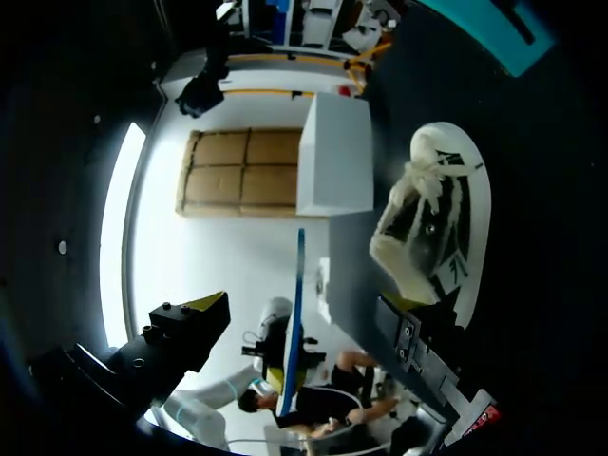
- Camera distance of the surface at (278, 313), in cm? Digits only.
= 39.0
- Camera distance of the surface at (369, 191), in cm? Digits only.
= 43.5
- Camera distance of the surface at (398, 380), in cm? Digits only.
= 24.7
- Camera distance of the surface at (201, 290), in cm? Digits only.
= 150.5
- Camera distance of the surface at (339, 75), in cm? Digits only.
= 167.3
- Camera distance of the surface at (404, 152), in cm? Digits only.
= 30.9
